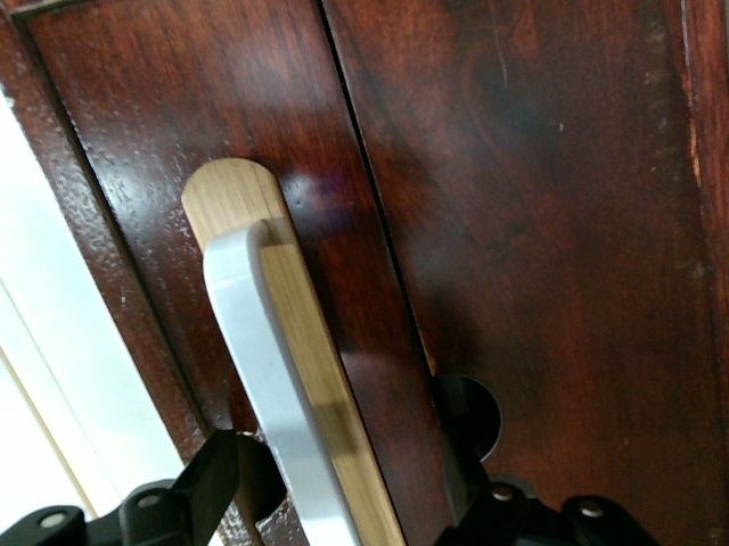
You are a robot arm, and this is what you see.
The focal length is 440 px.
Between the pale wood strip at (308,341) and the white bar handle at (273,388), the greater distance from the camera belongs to the pale wood strip.
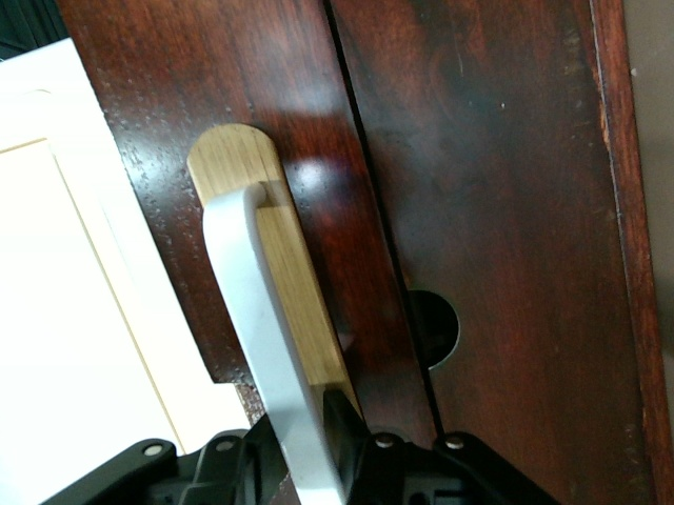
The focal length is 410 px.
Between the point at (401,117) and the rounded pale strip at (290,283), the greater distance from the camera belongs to the point at (401,117).
